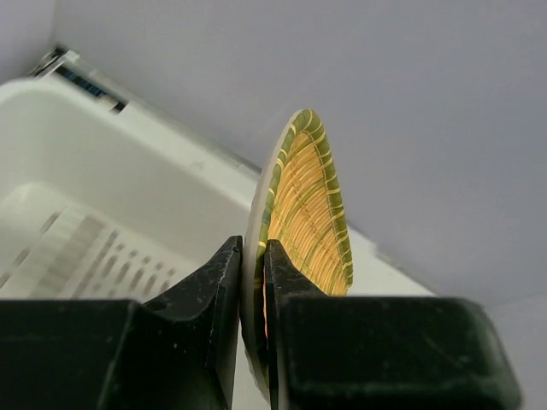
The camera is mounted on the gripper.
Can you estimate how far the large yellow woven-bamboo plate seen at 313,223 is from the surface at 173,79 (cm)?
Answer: approx. 44 cm
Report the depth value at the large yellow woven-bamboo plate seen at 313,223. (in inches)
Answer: approx. 10 in
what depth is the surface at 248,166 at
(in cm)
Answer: approx. 70 cm
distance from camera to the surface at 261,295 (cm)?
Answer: approx. 13 cm
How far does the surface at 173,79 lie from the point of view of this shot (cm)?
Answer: approx. 57 cm
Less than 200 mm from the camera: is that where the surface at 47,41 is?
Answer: no
